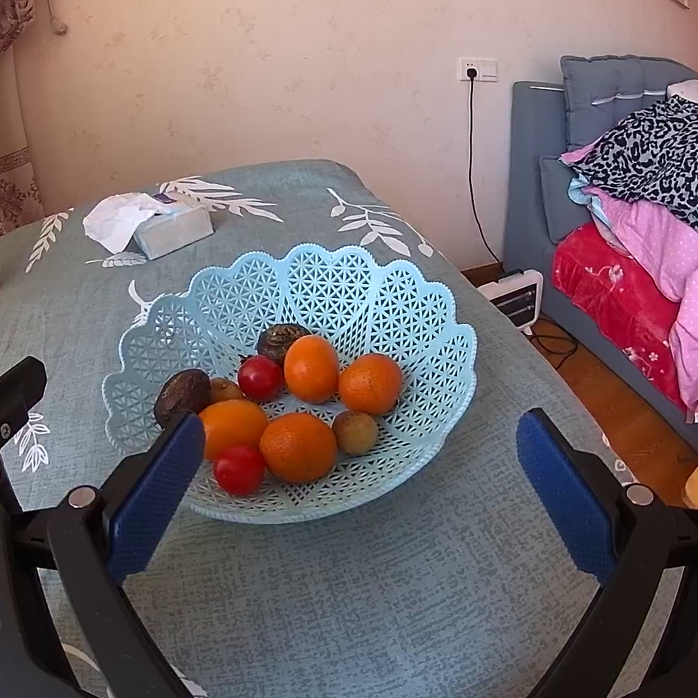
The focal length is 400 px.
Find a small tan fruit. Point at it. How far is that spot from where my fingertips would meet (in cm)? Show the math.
Where the fingertips would meet: at (360, 413), depth ~ 12.9 cm
Small tan fruit: at (356, 432), depth ~ 20.1 cm
Ahead = object depth - fingertip depth = 20.1 - 12.9 = 7.2 cm
Right of the fingertips ~ -0.2 cm
Down from the fingertips ~ 3.1 cm
Straight-line distance = sqrt(ahead**2 + right**2 + down**2) = sqrt(7.2**2 + (-0.2)**2 + 3.1**2) = 7.8 cm
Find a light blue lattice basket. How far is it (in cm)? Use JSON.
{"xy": [370, 307], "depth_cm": 28.7}
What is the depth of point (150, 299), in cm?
35.7
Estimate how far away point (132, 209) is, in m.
0.411
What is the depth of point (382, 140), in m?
1.261
